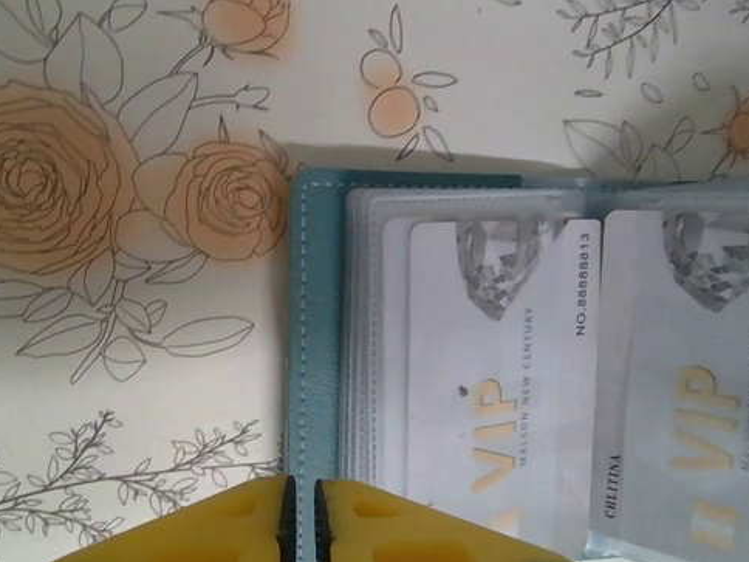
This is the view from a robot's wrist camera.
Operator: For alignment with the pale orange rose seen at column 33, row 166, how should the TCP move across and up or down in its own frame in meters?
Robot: left by 0.056 metres; up by 0.040 metres
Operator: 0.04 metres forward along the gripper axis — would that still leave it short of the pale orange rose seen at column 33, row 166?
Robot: yes
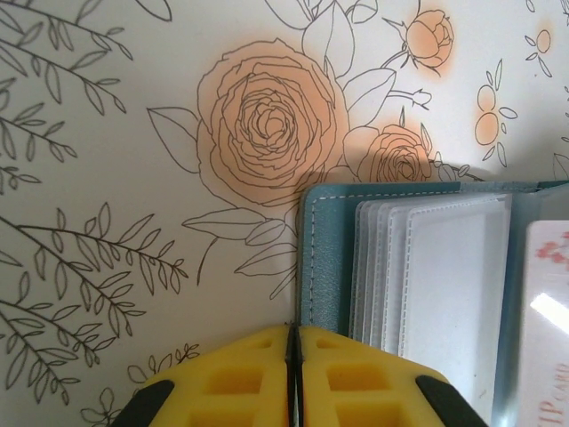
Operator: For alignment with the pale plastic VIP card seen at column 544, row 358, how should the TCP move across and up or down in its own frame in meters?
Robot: right by 0.084 metres; down by 0.022 metres
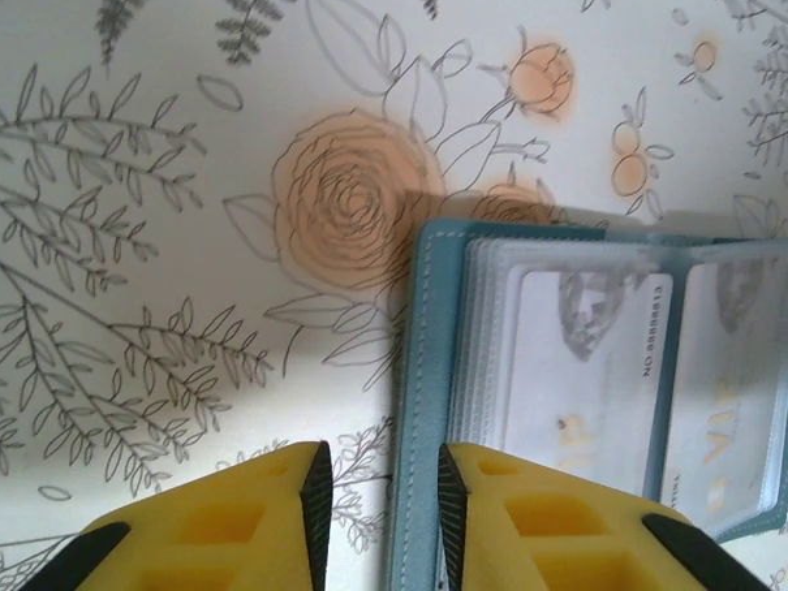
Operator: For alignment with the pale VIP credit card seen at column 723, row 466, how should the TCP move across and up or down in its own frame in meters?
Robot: right by 0.108 metres; down by 0.050 metres
